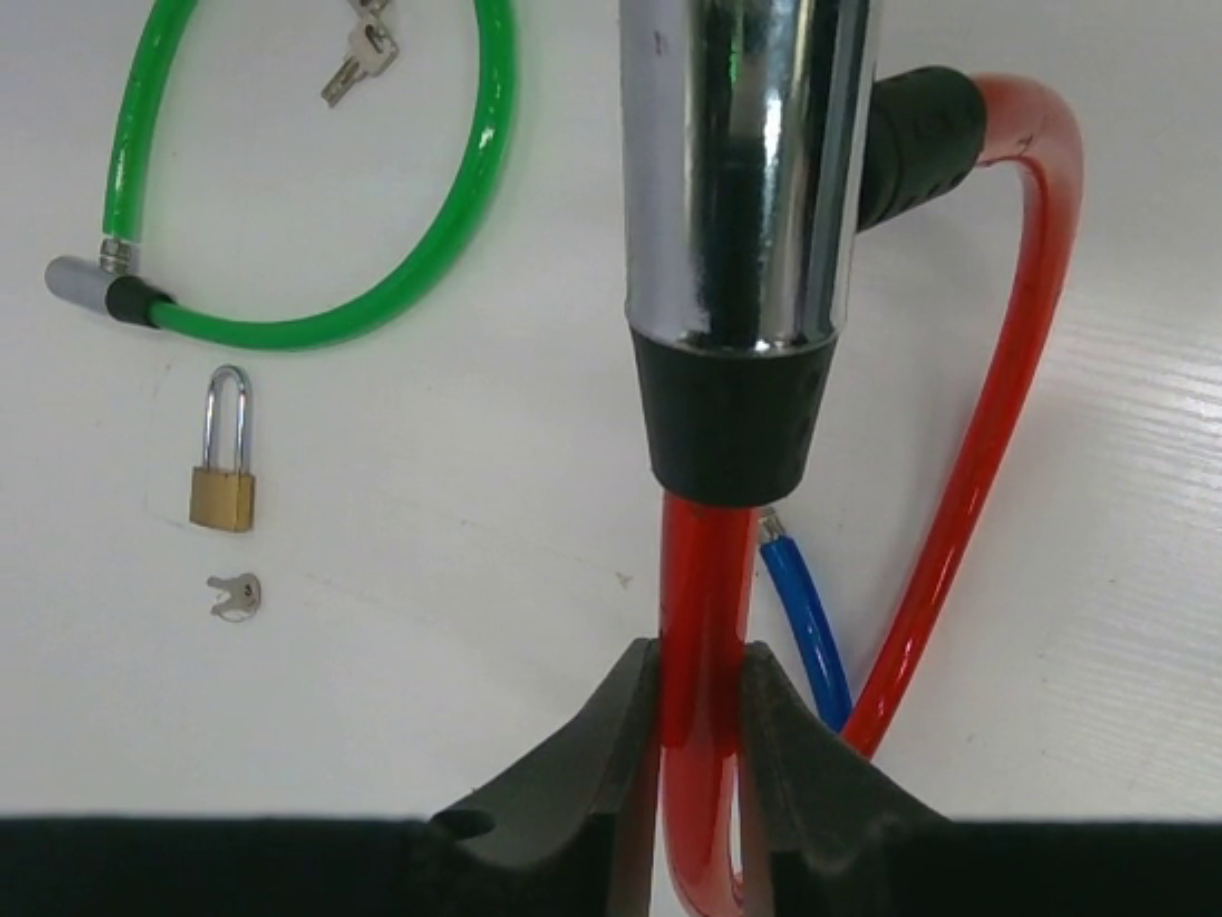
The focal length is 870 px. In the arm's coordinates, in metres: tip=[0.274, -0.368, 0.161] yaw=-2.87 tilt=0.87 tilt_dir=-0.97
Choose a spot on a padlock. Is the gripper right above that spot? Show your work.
Padlock: at (226, 491)
Where the gripper would land: (866, 573)
Gap right in the image: about -0.285 m
Gap up in the image: about 0.025 m
Image right, in the arm's axes = (cos(yaw), sin(yaw)) = (cos(-2.87), sin(-2.87)) = (-0.963, -0.268)
Image up, in the arm's axes = (-sin(yaw), cos(yaw)) = (0.268, -0.963)
Move = gap right * image right + gap up * image up = -0.285 * (-0.963, -0.268) + 0.025 * (0.268, -0.963) = (0.281, 0.052) m
New position = tip + move = (0.274, -0.368) + (0.281, 0.052) = (0.555, -0.316) m
Distance to move = sqrt(0.281^2 + 0.052^2) = 0.286 m
Lined up (within 0.02 m)? 0.286 >= 0.02, so no
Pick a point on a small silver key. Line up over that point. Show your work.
Small silver key: at (373, 50)
Where the gripper would land: (866, 573)
Gap right in the image: about -0.193 m
Gap up in the image: about 0.198 m
Image right, in the arm's axes = (cos(yaw), sin(yaw)) = (cos(-2.87), sin(-2.87)) = (-0.963, -0.268)
Image up, in the arm's axes = (-sin(yaw), cos(yaw)) = (0.268, -0.963)
Move = gap right * image right + gap up * image up = -0.193 * (-0.963, -0.268) + 0.198 * (0.268, -0.963) = (0.239, -0.139) m
New position = tip + move = (0.274, -0.368) + (0.239, -0.139) = (0.513, -0.507) m
Distance to move = sqrt(0.239^2 + (-0.139)^2) = 0.276 m
Lined up before the move (within 0.02 m)? 0.276 >= 0.02, so no
